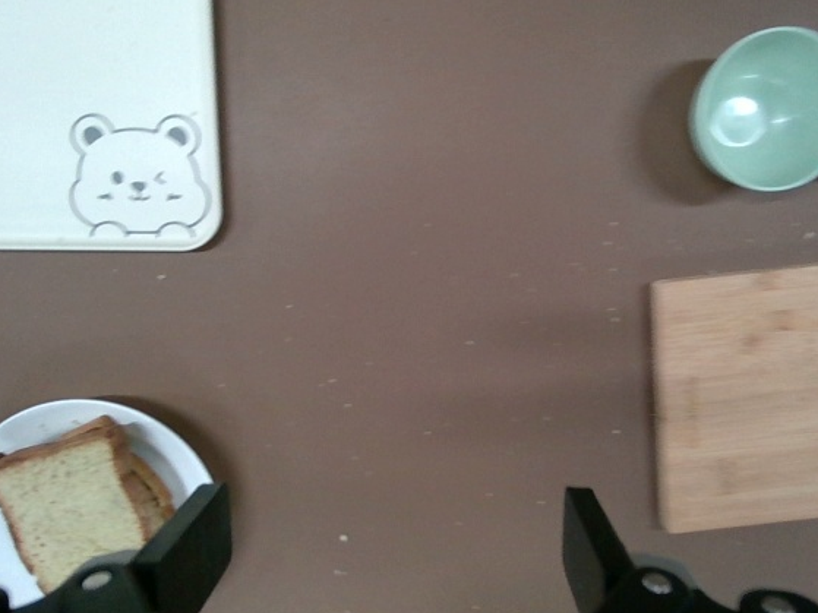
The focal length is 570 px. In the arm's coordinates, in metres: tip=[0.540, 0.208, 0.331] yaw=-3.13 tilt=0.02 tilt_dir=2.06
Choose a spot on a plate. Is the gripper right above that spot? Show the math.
Plate: at (158, 445)
Where the gripper would land: (420, 312)
Error right in the picture: about -0.229 m
Error up in the picture: about -0.111 m
Picture right, in the arm's axes = (cos(yaw), sin(yaw)) = (cos(-3.13), sin(-3.13)) = (-1.000, -0.012)
Picture up, in the arm's axes = (-sin(yaw), cos(yaw)) = (0.012, -1.000)
Move = error right * picture right + error up * picture up = -0.229 * (-1.000, -0.012) + (-0.111) * (0.012, -1.000) = (0.228, 0.114) m
Target = tip + move = (0.540, 0.208) + (0.228, 0.114) = (0.768, 0.322) m
Distance to move = sqrt(0.228^2 + 0.114^2) = 0.255 m
Lined up (within 0.02 m)? 0.255 >= 0.02, so no
